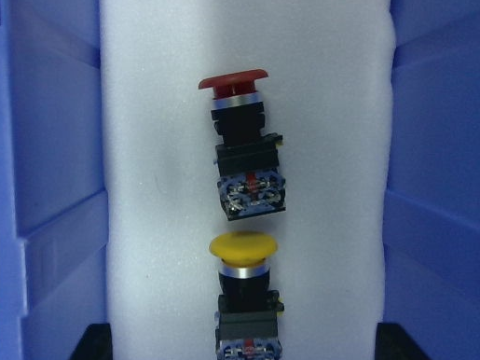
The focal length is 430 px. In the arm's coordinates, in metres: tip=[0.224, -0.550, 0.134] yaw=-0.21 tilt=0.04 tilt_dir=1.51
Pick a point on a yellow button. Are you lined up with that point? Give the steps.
Yellow button: at (241, 249)
Spot straight below the gripper: (238, 271)
Error right in the image ≈ 0.002 m
Error up in the image ≈ 0.012 m
Image right, in the arm's axes = (cos(yaw), sin(yaw)) = (cos(-0.21), sin(-0.21)) = (0.978, -0.208)
Image up, in the arm's axes = (-sin(yaw), cos(yaw)) = (0.208, 0.978)
Move = error right × image right + error up × image up = 0.002 × (0.978, -0.208) + 0.012 × (0.208, 0.978) = (0.004, 0.011) m
Goal = tip + move = (0.224, -0.550) + (0.004, 0.011) = (0.228, -0.539) m
Length of the move = √(0.004² + 0.011²) = 0.012 m
Lined up (within 0.02 m)? 0.012 < 0.02, so yes
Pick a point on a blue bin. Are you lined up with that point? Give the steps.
Blue bin: at (446, 213)
Spot straight below the gripper: (238, 271)
Error right in the image ≈ 0.094 m
Error up in the image ≈ 0.035 m
Image right, in the arm's axes = (cos(yaw), sin(yaw)) = (cos(-0.21), sin(-0.21)) = (0.978, -0.208)
Image up, in the arm's axes = (-sin(yaw), cos(yaw)) = (0.208, 0.978)
Move = error right × image right + error up × image up = 0.094 × (0.978, -0.208) + 0.035 × (0.208, 0.978) = (0.099, 0.015) m
Goal = tip + move = (0.224, -0.550) + (0.099, 0.015) = (0.323, -0.535) m
Length of the move = √(0.099² + 0.015²) = 0.100 m
Lined up (within 0.02 m)? 0.100 ≥ 0.02, so no
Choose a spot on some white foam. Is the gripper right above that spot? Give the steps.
White foam: at (185, 20)
Spot straight below the gripper: (238, 271)
Error right in the image ≈ -0.027 m
Error up in the image ≈ 0.141 m
Image right, in the arm's axes = (cos(yaw), sin(yaw)) = (cos(-0.21), sin(-0.21)) = (0.978, -0.208)
Image up, in the arm's axes = (-sin(yaw), cos(yaw)) = (0.208, 0.978)
Move = error right × image right + error up × image up = -0.027 × (0.978, -0.208) + 0.141 × (0.208, 0.978) = (0.003, 0.144) m
Goal = tip + move = (0.224, -0.550) + (0.003, 0.144) = (0.227, -0.406) m
Length of the move = √(0.003² + 0.144²) = 0.144 m
Lined up (within 0.02 m)? 0.144 ≥ 0.02, so no
